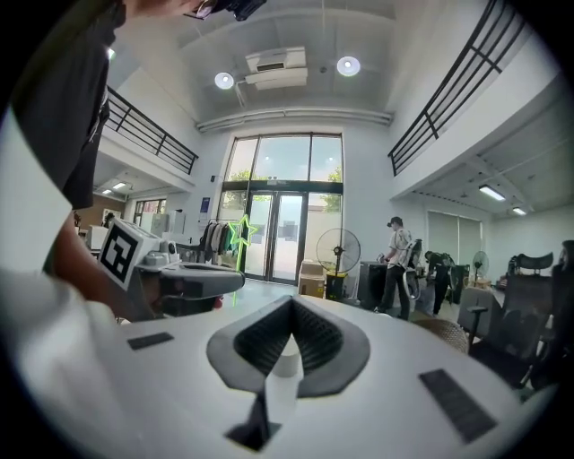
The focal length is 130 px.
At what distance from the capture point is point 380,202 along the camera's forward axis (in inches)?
119.31

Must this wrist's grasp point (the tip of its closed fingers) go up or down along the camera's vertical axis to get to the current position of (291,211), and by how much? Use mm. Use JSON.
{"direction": "up", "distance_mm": 489}

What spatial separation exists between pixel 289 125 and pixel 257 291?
4.639 m

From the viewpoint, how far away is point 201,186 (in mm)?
3640

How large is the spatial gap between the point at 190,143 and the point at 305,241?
4.862m

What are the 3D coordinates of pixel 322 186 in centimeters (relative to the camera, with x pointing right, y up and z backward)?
(81.6, 109.3, -350.7)

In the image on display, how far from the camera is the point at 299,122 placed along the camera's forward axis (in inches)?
140.23

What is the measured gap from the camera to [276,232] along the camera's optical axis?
11.659 ft

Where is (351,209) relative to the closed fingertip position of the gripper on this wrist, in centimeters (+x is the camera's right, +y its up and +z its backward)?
(143.7, 49.3, -300.2)

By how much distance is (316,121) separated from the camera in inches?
138.05

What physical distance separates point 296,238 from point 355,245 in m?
1.540

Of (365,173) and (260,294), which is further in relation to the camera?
(365,173)

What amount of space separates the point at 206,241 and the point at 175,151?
2.966 m

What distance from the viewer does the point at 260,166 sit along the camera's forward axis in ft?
12.666

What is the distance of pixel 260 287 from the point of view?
2.973 metres

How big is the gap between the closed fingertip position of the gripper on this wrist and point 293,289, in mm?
3297

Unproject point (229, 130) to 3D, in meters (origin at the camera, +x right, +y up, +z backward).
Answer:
(-2.164, 3.342, -3.817)

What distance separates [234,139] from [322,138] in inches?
117.14

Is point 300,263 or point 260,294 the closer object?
point 260,294

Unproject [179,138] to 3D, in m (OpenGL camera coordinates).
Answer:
(-3.463, 2.749, -2.999)

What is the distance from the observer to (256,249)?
11.683ft

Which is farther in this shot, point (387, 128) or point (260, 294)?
point (387, 128)

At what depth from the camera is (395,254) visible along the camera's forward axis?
1805 mm

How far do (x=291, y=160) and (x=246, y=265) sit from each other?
10.862ft

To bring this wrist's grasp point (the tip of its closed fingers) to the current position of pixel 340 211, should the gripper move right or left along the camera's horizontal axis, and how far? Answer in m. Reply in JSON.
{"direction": "right", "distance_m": 1.274}
